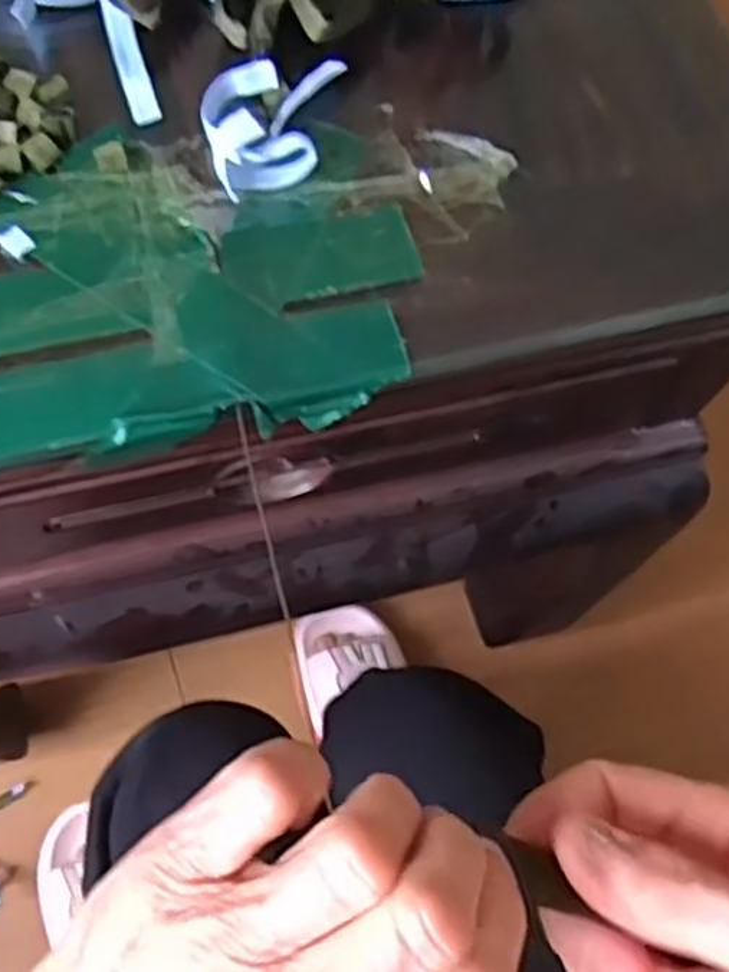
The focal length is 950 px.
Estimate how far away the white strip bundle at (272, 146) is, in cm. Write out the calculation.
Endpoints: (344, 61), (231, 199)
Physical span ≈ 8.5 cm
Apparent span = √((344 − 231)² + (199 − 61)²) = 178 px
Depth = focal length × physical span ÷ apparent span = 950 × 8.5 ÷ 178 = 45.4 cm
